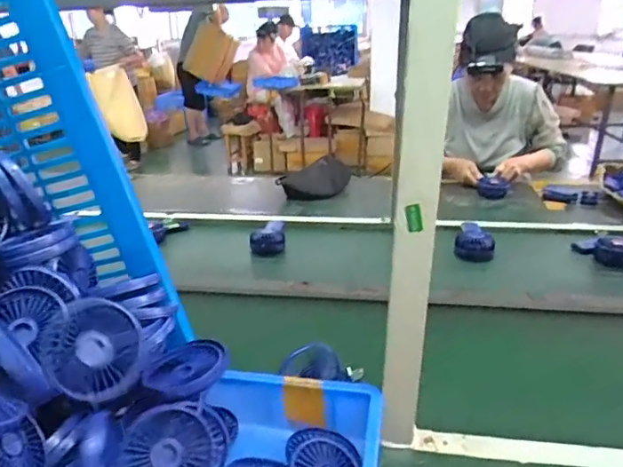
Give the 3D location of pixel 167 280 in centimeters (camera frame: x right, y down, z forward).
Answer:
(-17.0, 5.5, 59.0)

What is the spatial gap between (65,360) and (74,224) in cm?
16.5

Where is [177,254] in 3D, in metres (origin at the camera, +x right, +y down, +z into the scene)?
(-0.391, 0.061, 1.461)

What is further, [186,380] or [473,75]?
[473,75]

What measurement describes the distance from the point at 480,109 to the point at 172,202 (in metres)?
1.180

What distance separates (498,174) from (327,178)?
53.1 cm

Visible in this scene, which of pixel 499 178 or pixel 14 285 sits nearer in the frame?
pixel 14 285

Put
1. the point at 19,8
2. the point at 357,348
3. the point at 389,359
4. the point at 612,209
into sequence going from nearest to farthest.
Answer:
1. the point at 19,8
2. the point at 389,359
3. the point at 357,348
4. the point at 612,209

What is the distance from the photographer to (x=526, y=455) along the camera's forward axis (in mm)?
643

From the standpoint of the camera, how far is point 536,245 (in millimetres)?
1287

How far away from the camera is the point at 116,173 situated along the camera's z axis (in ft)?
1.783

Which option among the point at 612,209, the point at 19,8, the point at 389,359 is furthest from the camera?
the point at 612,209

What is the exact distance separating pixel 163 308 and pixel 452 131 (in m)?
1.496

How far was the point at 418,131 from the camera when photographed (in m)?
0.494

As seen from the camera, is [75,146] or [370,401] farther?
[370,401]

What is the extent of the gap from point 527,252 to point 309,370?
84.2cm

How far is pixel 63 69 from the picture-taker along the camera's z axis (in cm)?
49.8

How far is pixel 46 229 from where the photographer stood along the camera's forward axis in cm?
51.8

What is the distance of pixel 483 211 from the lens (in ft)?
4.765

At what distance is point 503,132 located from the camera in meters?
1.744

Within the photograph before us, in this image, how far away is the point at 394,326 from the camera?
57.2cm

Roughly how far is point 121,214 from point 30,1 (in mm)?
226

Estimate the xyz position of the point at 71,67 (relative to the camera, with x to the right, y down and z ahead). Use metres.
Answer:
(-0.240, -0.167, 0.496)
